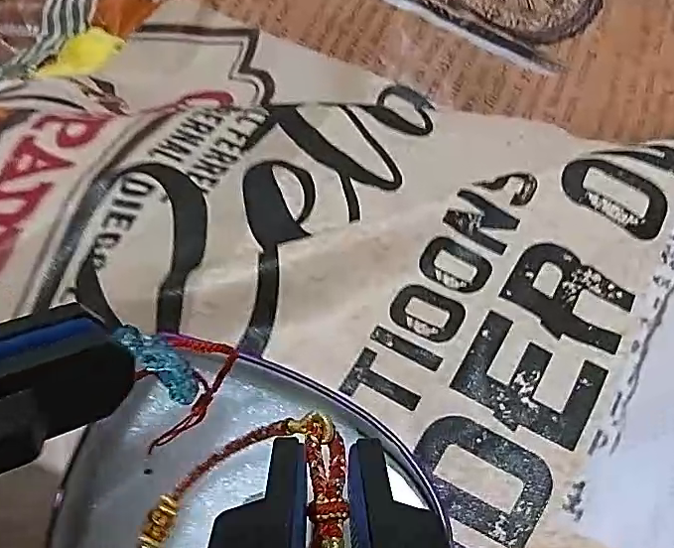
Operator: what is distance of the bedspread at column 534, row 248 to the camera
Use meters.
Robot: 0.193 meters
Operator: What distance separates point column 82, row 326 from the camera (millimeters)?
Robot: 112 millimeters
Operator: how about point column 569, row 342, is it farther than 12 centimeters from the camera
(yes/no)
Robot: Yes
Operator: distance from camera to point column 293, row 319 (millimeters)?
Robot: 190 millimeters
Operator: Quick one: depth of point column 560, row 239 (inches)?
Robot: 7.6 inches
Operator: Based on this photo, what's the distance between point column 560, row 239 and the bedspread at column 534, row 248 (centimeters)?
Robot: 1.0 centimeters
